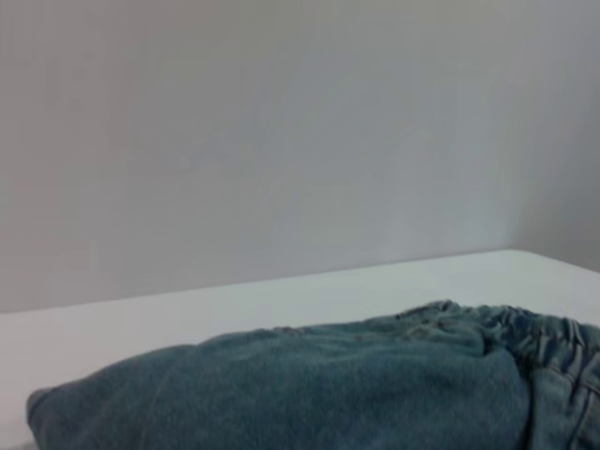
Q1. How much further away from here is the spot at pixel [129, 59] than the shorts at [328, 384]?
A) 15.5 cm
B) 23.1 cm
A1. A) 15.5 cm

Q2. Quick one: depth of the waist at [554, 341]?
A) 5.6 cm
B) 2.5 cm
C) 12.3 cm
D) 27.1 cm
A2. D) 27.1 cm

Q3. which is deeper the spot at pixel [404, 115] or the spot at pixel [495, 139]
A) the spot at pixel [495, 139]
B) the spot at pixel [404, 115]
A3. A) the spot at pixel [495, 139]

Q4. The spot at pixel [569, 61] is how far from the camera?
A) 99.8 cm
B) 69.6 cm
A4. B) 69.6 cm

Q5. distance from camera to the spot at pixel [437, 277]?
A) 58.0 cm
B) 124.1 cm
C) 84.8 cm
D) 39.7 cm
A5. A) 58.0 cm

